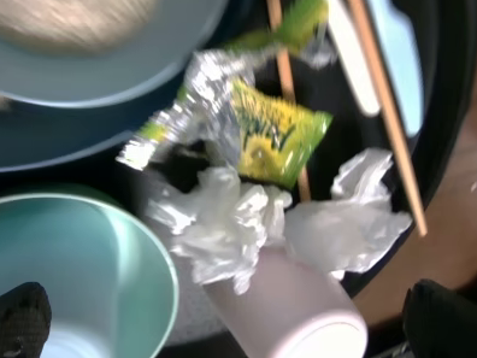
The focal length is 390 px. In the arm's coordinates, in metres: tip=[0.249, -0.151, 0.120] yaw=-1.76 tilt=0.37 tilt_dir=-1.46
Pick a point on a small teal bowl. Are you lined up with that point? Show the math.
Small teal bowl: pixel (52, 236)
Going straight down, the gripper lands at: (147, 159)
Error right in the picture ~ -0.046 m
Error up in the picture ~ -0.025 m
Picture right, in the arm's axes = (cos(yaw), sin(yaw)) = (cos(-1.76), sin(-1.76)) = (-0.188, -0.982)
Picture up, in the arm's axes = (-sin(yaw), cos(yaw)) = (0.982, -0.188)
Move = error right * picture right + error up * picture up = -0.046 * (-0.188, -0.982) + (-0.025) * (0.982, -0.188) = (-0.016, 0.050) m
Target = tip + move = (0.249, -0.151) + (-0.016, 0.050) = (0.233, -0.101) m
Distance to move = sqrt((-0.016)**2 + 0.050**2) = 0.052 m
Lined up (within 0.02 m)? 0.052 >= 0.02, so no
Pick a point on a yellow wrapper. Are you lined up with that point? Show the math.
Yellow wrapper: pixel (282, 128)
Going straight down, the gripper lands at: (147, 159)
Error right in the picture ~ 0.077 m
Error up in the picture ~ 0.009 m
Picture right, in the arm's axes = (cos(yaw), sin(yaw)) = (cos(-1.76), sin(-1.76)) = (-0.188, -0.982)
Picture up, in the arm's axes = (-sin(yaw), cos(yaw)) = (0.982, -0.188)
Move = error right * picture right + error up * picture up = 0.077 * (-0.188, -0.982) + 0.009 * (0.982, -0.188) = (-0.006, -0.077) m
Target = tip + move = (0.249, -0.151) + (-0.006, -0.077) = (0.243, -0.228) m
Distance to move = sqrt((-0.006)**2 + (-0.077)**2) = 0.077 m
Lined up (within 0.02 m)? 0.077 >= 0.02, so no
